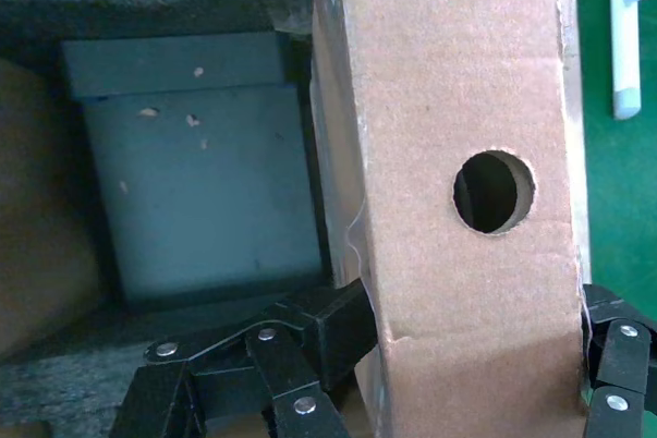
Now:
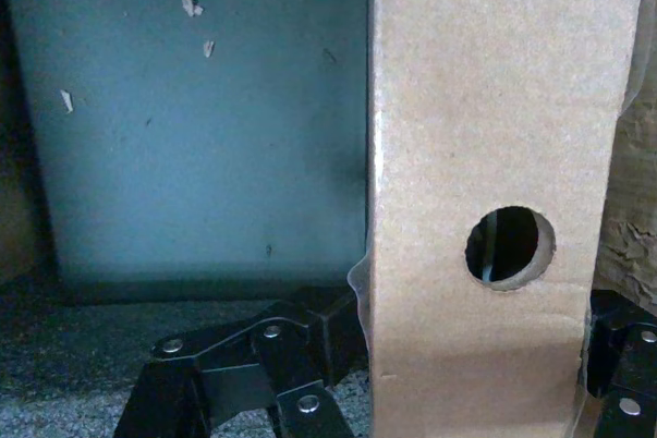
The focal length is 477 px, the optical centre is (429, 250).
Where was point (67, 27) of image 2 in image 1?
[122, 144]
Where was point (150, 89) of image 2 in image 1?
[173, 173]
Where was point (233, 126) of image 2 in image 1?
[225, 188]
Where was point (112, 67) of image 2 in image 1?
[149, 163]
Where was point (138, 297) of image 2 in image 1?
[176, 306]
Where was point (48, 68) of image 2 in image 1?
[113, 169]
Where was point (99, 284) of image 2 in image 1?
[151, 300]
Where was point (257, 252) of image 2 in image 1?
[249, 266]
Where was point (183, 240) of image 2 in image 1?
[201, 264]
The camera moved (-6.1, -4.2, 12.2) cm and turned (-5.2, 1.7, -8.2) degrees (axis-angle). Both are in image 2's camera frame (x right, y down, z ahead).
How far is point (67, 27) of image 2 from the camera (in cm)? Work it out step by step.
In image 1: (122, 144)
Lens distortion: small
Corrected for the turn = (122, 144) rotated by (5.2, -1.7, 8.2) degrees = (115, 49)
Shift in x = 115 - 67 = 48 px
Pixels from centre = 115 - 429 = -314 px
Depth = (focal length · move right - pixels from centre · move ahead) / shift = (477 · (-6.1) - (-314) · 12.2) / 48 = (-2909.7 - (-3830.8)) / 48 = 921.1 / 48 = 19.2 cm
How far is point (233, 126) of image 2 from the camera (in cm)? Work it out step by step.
In image 1: (225, 188)
Lens distortion: small
Corrected for the turn = (225, 188) rotated by (5.2, -1.7, 8.2) degrees = (218, 112)
Shift in x = 218 - 233 = -15 px
Pixels from centre = 218 - 429 = -211 px
Depth = (focal length · move right - pixels from centre · move ahead) / shift = (477 · (-6.1) - (-211) · 12.2) / (-15) = (-2909.7 - (-2574.2)) / (-15) = -335.5 / (-15) = 22.4 cm
